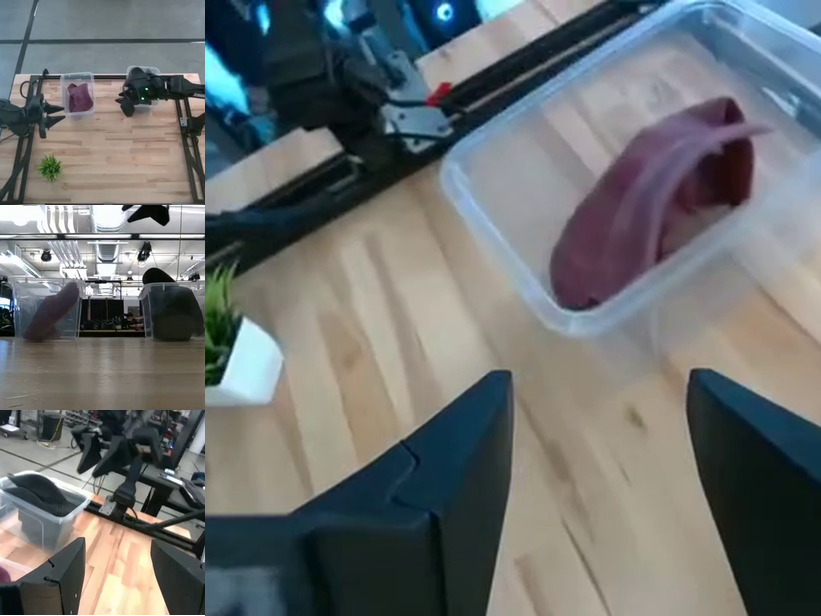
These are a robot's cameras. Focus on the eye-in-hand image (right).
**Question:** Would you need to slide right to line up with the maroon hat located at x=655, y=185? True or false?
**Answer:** True.

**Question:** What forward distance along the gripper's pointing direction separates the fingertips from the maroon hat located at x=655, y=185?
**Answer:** 0.316 meters.

